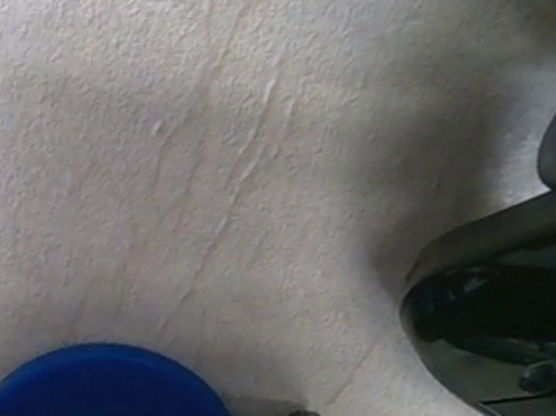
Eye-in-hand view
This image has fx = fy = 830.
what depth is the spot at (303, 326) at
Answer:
about 14.1 centimetres
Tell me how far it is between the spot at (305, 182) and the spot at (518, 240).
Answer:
about 3.9 centimetres
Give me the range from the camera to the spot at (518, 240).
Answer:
about 10.2 centimetres
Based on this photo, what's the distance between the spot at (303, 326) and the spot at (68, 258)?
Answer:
about 4.1 centimetres
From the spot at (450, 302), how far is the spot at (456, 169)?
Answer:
about 2.5 centimetres
